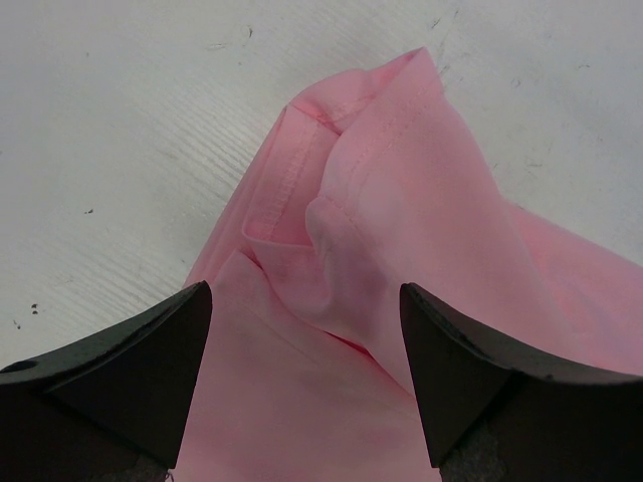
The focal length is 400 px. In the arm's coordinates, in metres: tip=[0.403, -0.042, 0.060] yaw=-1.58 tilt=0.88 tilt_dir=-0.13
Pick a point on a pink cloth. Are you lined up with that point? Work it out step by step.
Pink cloth: pixel (367, 195)
Where the gripper would land, going straight down: (300, 282)
Offset right in the picture ≈ 0.031 m
Offset up in the picture ≈ 0.040 m
Picture right, in the arm's axes = (cos(yaw), sin(yaw)) = (cos(-1.58), sin(-1.58)) = (-0.009, -1.000)
Picture up, in the arm's axes = (-sin(yaw), cos(yaw)) = (1.000, -0.009)
Move = offset right · picture right + offset up · picture up = 0.031 · (-0.009, -1.000) + 0.040 · (1.000, -0.009) = (0.040, -0.031) m
Target = tip + move = (0.403, -0.042) + (0.040, -0.031) = (0.443, -0.073) m
Distance to move = √(0.040² + (-0.031)²) = 0.051 m
Lined up (within 0.02 m)? 0.051 ≥ 0.02, so no
